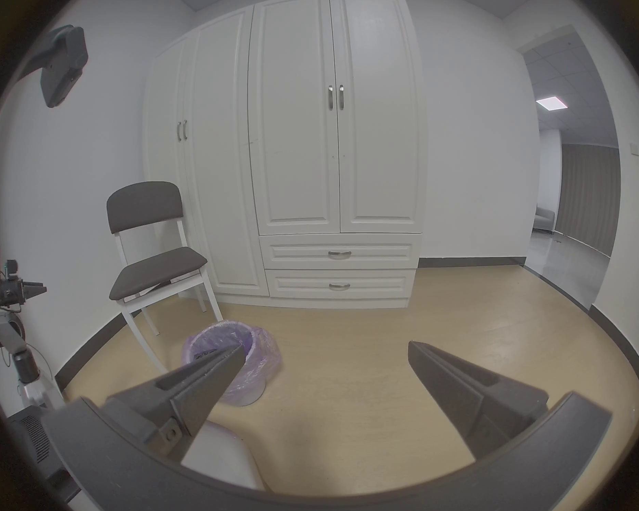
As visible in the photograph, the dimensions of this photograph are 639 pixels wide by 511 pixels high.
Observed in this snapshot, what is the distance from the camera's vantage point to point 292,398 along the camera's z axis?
51.8 cm

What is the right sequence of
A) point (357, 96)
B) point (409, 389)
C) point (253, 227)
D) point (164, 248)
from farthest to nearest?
point (164, 248), point (253, 227), point (357, 96), point (409, 389)

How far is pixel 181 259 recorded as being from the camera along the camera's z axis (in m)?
0.613

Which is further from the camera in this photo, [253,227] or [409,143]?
[253,227]

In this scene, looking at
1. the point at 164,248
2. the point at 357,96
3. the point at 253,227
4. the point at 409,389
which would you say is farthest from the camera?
the point at 164,248

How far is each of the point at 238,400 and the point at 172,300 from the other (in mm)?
1068

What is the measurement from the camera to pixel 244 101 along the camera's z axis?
0.621 meters

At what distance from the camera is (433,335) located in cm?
73.0

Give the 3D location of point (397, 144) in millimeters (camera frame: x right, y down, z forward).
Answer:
(330, -473, 644)

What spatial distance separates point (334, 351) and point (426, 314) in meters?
0.567

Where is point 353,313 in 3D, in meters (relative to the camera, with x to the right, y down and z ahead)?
(0.188, 0.321, 0.950)

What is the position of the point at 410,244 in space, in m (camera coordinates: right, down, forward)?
(0.438, -0.052, 0.797)

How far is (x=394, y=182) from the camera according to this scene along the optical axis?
70.7cm

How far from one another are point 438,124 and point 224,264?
1740 mm

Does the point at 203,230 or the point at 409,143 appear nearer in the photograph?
the point at 409,143

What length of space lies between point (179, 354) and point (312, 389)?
2.174 feet

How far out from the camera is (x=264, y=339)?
1.799ft

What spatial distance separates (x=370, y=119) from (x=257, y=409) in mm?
1183

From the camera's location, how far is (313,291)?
952 millimetres

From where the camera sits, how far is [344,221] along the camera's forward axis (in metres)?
0.796

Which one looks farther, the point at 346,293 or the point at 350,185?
the point at 346,293

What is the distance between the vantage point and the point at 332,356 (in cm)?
69.2

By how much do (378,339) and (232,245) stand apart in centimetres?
87.3
